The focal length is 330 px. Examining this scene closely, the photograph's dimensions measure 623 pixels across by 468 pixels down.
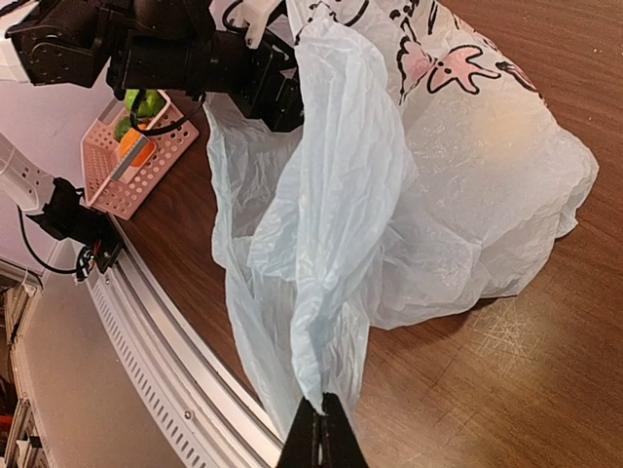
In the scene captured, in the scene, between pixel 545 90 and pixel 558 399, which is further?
pixel 545 90

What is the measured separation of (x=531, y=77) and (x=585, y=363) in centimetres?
28.9

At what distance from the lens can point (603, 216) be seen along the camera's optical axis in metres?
0.208

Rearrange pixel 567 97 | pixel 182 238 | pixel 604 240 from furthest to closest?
1. pixel 182 238
2. pixel 567 97
3. pixel 604 240

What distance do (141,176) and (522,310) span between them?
1.706 feet

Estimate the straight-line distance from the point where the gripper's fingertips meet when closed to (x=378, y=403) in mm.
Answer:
179

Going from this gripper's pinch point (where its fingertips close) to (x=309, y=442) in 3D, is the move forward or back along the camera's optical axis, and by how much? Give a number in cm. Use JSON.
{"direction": "back", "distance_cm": 2.6}

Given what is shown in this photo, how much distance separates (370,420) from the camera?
239 millimetres

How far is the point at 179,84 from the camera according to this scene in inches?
9.03

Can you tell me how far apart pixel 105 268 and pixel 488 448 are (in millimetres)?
568

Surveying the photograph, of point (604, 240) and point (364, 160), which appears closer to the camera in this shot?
point (364, 160)

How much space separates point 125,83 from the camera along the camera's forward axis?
20.1 cm

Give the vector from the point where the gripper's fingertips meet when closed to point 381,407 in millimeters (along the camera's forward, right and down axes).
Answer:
(147, 51, 87)

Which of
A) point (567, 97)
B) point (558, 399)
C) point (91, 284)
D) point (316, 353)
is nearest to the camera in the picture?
point (316, 353)

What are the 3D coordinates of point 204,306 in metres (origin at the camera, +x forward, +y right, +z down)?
(0.356, -0.127, 0.085)

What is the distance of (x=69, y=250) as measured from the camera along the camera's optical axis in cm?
58.6

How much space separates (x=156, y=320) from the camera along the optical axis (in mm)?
382

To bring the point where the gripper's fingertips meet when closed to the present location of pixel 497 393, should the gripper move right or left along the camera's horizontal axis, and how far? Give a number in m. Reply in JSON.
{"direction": "right", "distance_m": 0.136}

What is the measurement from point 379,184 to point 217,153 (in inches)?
7.80

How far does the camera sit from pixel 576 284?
204 millimetres

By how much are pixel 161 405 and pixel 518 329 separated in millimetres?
383

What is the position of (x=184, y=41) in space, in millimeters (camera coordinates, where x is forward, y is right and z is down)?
(207, -99, -143)

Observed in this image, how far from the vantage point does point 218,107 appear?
27.8 centimetres

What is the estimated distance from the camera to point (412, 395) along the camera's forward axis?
0.764ft

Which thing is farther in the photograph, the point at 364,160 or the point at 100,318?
the point at 100,318

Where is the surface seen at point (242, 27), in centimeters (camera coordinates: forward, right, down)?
(24.5, -6.4, -17.7)

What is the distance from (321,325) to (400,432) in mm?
199
